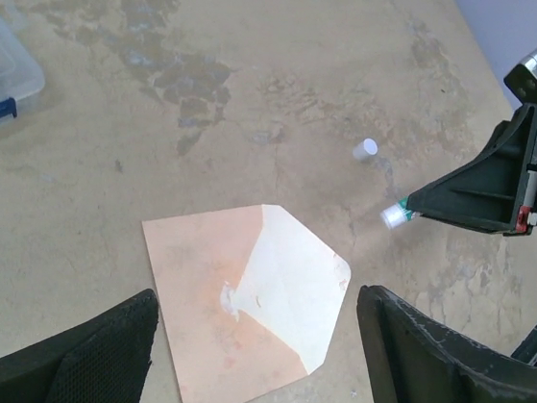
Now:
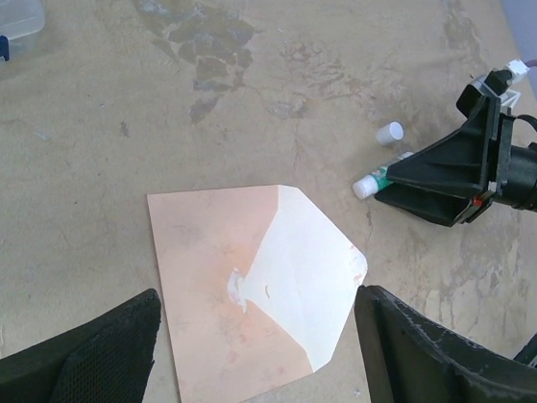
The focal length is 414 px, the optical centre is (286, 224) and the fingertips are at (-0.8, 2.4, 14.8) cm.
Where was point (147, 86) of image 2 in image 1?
[137, 127]
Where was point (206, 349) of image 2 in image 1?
[204, 356]
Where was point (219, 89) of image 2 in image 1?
[202, 125]
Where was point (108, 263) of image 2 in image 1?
[110, 284]
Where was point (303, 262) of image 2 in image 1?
[289, 272]
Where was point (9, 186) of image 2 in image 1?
[21, 222]
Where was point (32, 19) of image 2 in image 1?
[34, 81]
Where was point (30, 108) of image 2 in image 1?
[36, 155]
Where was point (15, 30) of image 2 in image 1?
[21, 91]
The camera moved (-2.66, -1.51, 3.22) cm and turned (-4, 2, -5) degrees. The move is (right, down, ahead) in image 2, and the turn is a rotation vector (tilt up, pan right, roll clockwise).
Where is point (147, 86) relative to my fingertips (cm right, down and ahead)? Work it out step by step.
Same point in image 1: (137, 127)
Lens distortion: small
Corrected for the turn = (137, 127) rotated by (4, -2, 5) degrees = (128, 81)
Parallax in x = 128 - 147 = -19 px
Pixels from centre = 128 - 286 = -158 px
Depth = (focal length × move right - pixels from centre × move ahead) / parallax = (414 × (-2.66) - (-158) × 3.22) / (-19) = (-1101.24 - (-508.76)) / (-19) = -592.48 / (-19) = 31.2 cm
Right of the camera ≈ -10.6 cm
Down from the camera ≈ -10.5 cm
Offset = (right, down, depth) - fingertips = (-10.6, -10.5, 31.2) - (-0.8, 2.4, 14.8) = (-9.8, -12.9, 16.4) cm
Between the fingers? no
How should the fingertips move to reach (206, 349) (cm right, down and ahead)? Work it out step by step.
Same point in image 1: (204, 356)
Lens distortion: small
Corrected for the turn = (204, 356) rotated by (4, -2, 5) degrees = (181, 318)
Parallax in y = 318 - 349 = -31 px
Pixels from centre = 318 - 224 = 94 px
Depth = (focal length × move down - pixels from centre × move ahead) / parallax = (414 × (-1.51) - 94 × 3.22) / (-31) = (-625.14 - 302.68) / (-31) = -927.82 / (-31) = 29.9 cm
Right of the camera = (x - centre x) × depth / focal length = (206 - 286) × 29.9 / 414 = -5.8 cm
Down from the camera = (y - centre y) × depth / focal length = (349 - 224) × 29.9 / 414 = 9.0 cm
Offset = (right, down, depth) - fingertips = (-5.8, 9.0, 29.9) - (-0.8, 2.4, 14.8) = (-5.0, 6.6, 15.1) cm
Between the fingers? no
